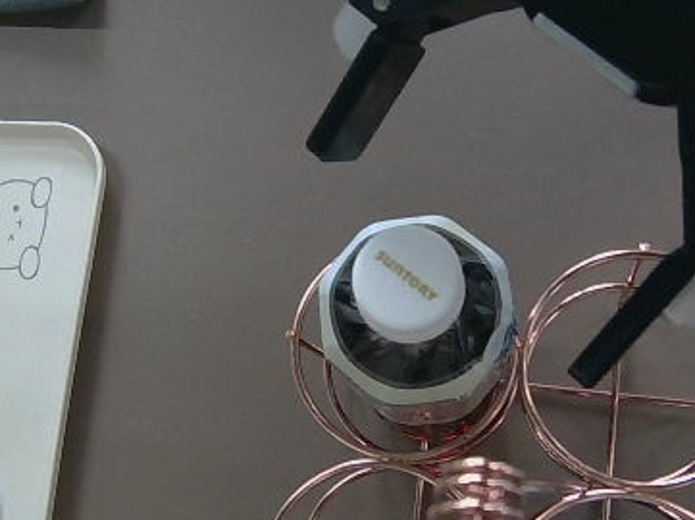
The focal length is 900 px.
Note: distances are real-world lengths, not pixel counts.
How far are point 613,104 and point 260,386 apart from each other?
0.761 ft

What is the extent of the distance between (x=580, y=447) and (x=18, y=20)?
1.327 feet

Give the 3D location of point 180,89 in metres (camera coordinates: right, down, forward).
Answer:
(-0.095, -0.096, 0.512)

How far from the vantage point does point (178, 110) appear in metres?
0.509

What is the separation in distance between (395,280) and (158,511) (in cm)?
27.0

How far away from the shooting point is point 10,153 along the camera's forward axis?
20.45 inches

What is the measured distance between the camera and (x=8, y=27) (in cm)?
54.3

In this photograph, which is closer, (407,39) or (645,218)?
(407,39)

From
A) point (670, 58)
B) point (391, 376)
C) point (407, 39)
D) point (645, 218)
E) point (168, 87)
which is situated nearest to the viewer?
point (670, 58)

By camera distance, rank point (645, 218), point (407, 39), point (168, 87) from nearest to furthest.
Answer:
point (407, 39) → point (645, 218) → point (168, 87)

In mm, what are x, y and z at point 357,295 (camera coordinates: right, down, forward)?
(3, 10, 241)

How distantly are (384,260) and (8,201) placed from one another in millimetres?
341

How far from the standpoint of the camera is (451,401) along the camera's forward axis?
28.6 centimetres

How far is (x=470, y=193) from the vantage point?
46.5 cm

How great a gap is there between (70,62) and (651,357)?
1.190 ft

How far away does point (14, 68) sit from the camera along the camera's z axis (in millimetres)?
536

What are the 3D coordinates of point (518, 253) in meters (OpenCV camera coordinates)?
(0.087, -0.003, 0.452)

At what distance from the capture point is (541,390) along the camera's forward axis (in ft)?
1.420

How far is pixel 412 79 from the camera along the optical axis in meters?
0.486

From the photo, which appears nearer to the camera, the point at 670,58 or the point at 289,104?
the point at 670,58

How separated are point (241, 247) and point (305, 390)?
0.294 feet

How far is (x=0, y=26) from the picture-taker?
54.5 cm
